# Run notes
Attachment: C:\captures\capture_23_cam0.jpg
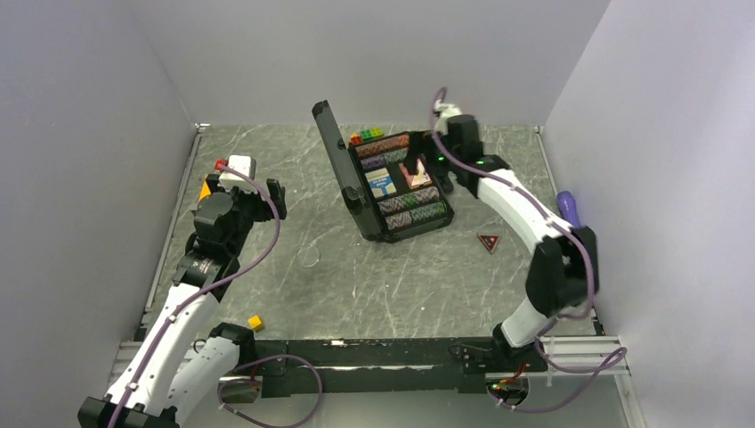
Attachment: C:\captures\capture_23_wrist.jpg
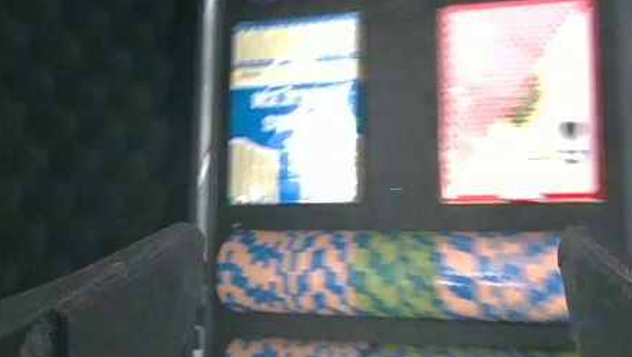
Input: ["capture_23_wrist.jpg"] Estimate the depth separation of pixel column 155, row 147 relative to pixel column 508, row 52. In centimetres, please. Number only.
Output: 5.6
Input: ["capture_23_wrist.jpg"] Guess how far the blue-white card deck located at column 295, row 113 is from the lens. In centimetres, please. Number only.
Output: 30.3
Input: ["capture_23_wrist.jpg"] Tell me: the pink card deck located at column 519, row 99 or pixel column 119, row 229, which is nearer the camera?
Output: pink card deck located at column 519, row 99
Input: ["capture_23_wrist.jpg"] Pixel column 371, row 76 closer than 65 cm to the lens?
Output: Yes.
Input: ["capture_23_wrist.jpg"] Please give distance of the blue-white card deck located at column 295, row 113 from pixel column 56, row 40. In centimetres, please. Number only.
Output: 10.7
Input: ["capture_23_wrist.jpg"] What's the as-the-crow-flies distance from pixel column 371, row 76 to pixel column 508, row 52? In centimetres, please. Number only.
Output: 6.7
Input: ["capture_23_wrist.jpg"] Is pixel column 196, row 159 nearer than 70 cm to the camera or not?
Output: Yes.
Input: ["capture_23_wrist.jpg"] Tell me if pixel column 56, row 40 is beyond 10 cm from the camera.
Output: Yes.
